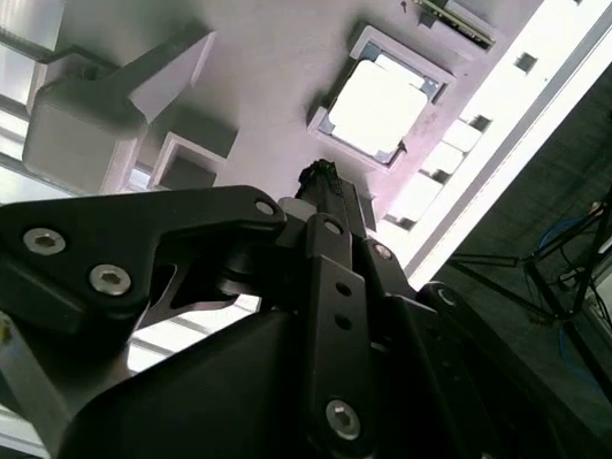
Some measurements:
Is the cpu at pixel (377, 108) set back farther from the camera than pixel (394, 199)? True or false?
False.
